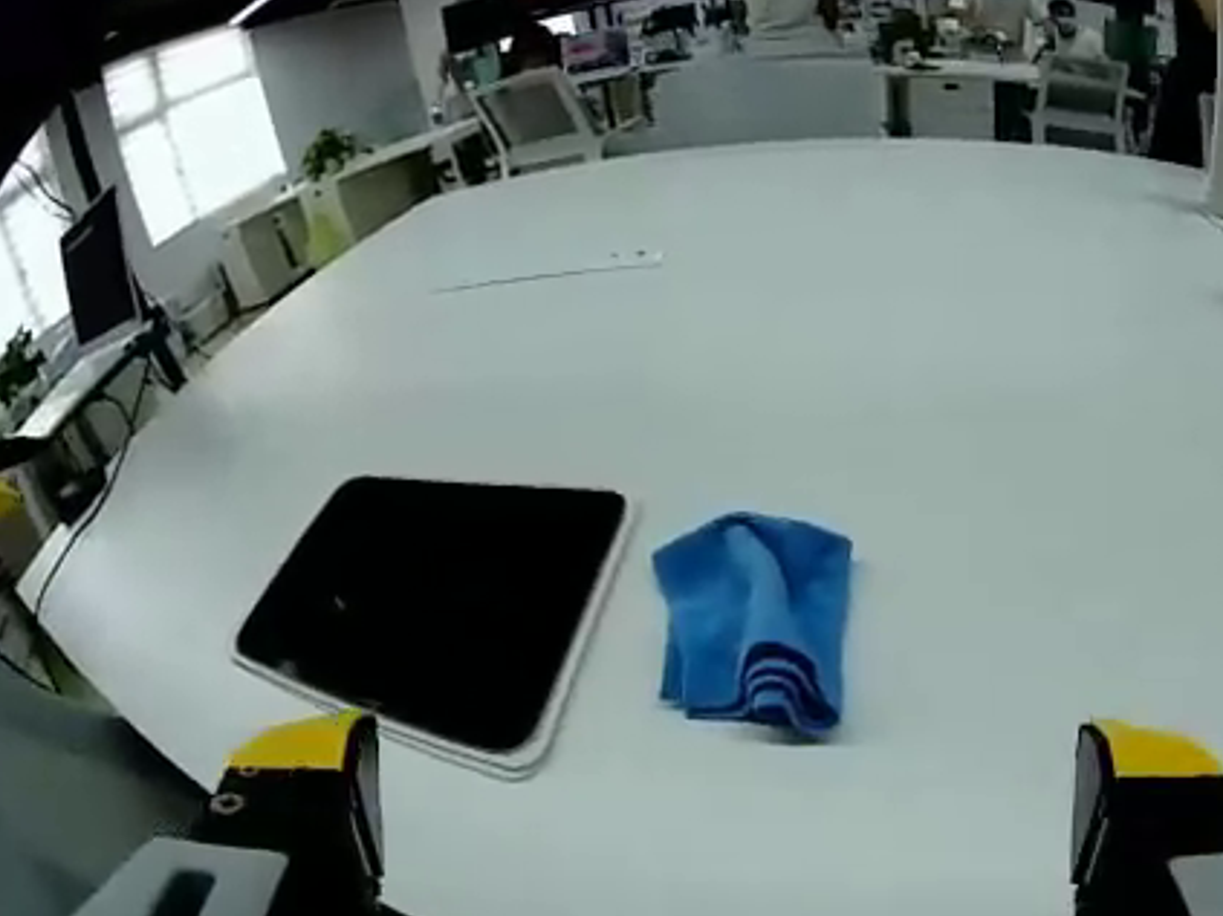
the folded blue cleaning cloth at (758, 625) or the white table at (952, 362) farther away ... the white table
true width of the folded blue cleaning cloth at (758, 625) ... 0.076 metres
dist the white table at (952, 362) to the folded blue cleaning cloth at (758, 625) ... 0.255 metres
